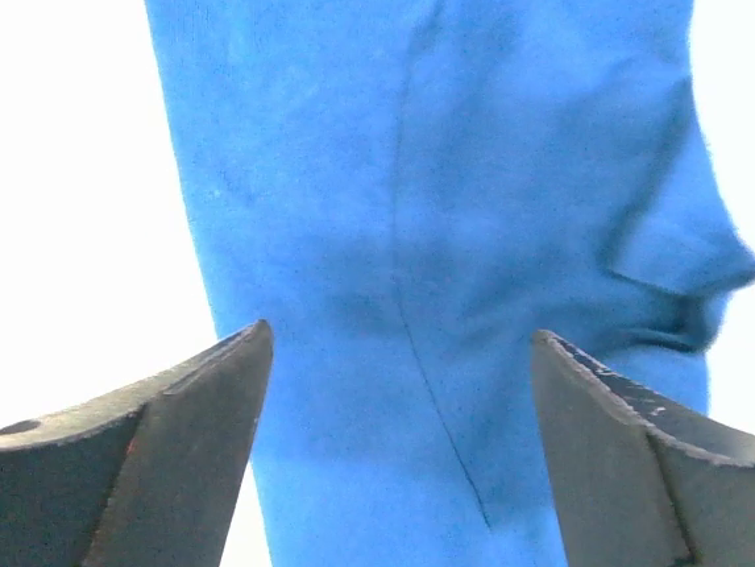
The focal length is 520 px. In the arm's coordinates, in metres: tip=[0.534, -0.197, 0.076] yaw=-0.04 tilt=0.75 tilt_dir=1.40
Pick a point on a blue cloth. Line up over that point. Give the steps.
Blue cloth: at (443, 158)
Going straight down, the gripper lands at: (389, 303)
Error right in the picture ≈ 0.020 m
Error up in the picture ≈ 0.056 m
Picture right, in the arm's axes = (cos(yaw), sin(yaw)) = (cos(-0.04), sin(-0.04)) = (0.999, -0.040)
Picture up, in the arm's axes = (-sin(yaw), cos(yaw)) = (0.040, 0.999)
Move = error right * picture right + error up * picture up = 0.020 * (0.999, -0.040) + 0.056 * (0.040, 0.999) = (0.022, 0.055) m
Target = tip + move = (0.534, -0.197) + (0.022, 0.055) = (0.556, -0.142) m
Distance to move = sqrt(0.022^2 + 0.055^2) = 0.059 m
Lined up before moving (within 0.02 m)? 0.059 >= 0.02, so no
